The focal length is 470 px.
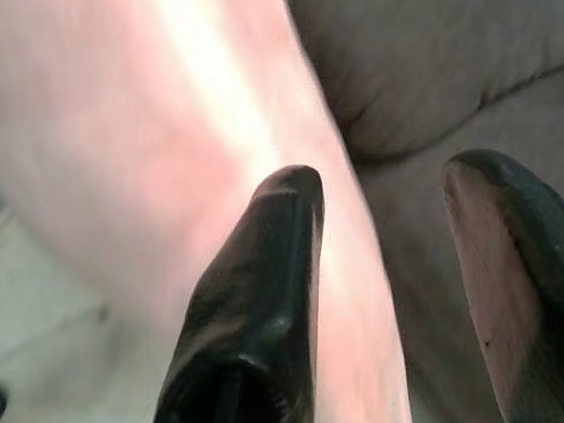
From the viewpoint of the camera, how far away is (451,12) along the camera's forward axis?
1.283 feet

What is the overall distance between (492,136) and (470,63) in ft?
0.276

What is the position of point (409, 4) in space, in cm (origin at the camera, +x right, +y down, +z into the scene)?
(10.7, -17.4, 37.8)

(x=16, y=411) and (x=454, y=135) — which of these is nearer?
(x=454, y=135)

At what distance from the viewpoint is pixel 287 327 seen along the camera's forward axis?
0.195ft

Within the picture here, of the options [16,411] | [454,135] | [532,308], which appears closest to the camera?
[532,308]

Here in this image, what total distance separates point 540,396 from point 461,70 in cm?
39.4

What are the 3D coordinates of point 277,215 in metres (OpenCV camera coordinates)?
(-0.001, 0.000, 0.072)

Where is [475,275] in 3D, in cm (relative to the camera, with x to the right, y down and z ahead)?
(3.6, 1.2, 8.5)

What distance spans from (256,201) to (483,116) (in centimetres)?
45.0

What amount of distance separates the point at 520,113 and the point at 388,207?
6.86 inches

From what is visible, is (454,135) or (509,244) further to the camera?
(454,135)

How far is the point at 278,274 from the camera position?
0.062m

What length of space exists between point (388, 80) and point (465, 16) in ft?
0.328

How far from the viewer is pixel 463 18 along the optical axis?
0.396 metres

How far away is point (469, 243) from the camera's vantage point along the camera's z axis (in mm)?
87

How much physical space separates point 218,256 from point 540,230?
4.6 centimetres

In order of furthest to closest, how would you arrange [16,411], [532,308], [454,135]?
1. [16,411]
2. [454,135]
3. [532,308]

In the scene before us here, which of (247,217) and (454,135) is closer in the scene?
(247,217)

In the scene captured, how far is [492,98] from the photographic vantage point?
1.486ft

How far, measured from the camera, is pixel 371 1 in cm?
37.1

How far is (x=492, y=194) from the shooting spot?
7.4cm

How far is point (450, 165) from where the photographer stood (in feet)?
0.303
